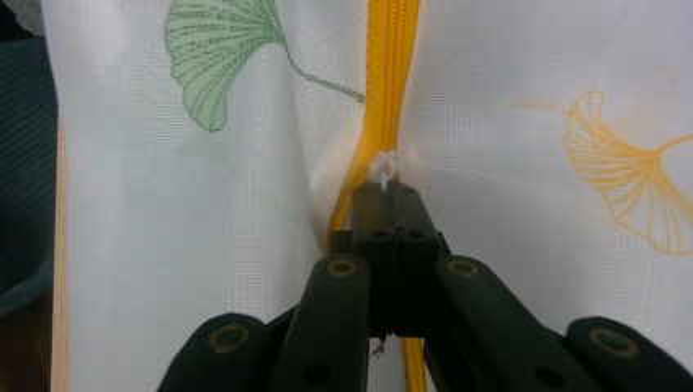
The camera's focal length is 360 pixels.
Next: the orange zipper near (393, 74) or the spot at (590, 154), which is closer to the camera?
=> the orange zipper near (393, 74)
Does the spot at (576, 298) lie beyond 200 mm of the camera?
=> No
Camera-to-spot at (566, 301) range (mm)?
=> Its depth is about 124 mm.
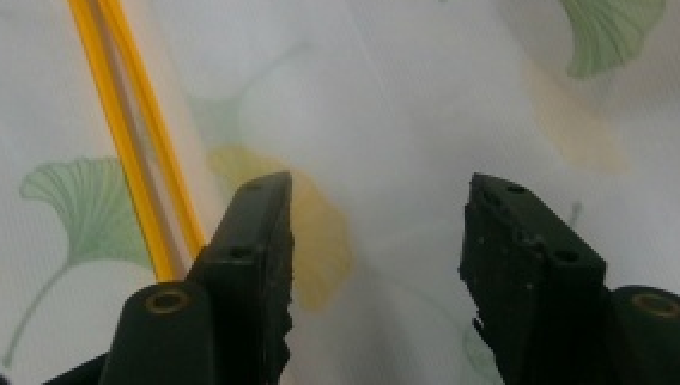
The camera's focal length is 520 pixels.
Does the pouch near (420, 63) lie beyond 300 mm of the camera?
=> No
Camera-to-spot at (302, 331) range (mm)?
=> Its depth is about 148 mm.
